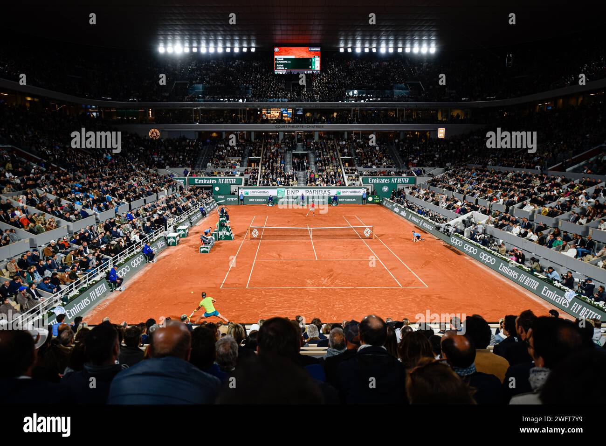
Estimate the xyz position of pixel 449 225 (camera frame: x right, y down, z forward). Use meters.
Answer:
(11.40, 0.20, 31.39)

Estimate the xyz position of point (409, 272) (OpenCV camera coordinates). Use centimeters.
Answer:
(613, 282, 2305)

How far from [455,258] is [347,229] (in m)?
11.4

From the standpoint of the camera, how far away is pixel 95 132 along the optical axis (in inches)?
1933

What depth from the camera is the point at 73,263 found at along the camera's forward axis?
18.9 metres

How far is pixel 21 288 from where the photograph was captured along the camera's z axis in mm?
14750

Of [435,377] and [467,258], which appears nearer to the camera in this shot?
[435,377]

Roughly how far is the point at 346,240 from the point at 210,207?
20669 millimetres

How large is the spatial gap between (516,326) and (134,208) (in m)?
32.4

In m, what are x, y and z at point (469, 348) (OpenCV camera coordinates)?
(1.65, 1.25, 3.99)

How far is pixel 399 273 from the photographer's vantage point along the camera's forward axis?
2275cm

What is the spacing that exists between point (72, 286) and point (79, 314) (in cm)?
177

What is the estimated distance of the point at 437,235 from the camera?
31.7m

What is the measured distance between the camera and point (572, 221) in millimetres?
23781

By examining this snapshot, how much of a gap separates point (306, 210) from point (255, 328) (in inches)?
1444

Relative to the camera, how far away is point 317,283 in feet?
68.2

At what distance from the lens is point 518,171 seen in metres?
39.6

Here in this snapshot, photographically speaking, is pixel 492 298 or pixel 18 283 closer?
pixel 18 283

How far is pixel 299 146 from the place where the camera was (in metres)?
63.0

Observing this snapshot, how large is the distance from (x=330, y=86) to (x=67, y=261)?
5285cm

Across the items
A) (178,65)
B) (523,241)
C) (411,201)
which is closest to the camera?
(523,241)

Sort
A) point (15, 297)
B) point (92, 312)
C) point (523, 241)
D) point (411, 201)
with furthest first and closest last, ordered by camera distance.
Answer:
point (411, 201) > point (523, 241) > point (92, 312) > point (15, 297)

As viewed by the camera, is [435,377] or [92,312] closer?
[435,377]
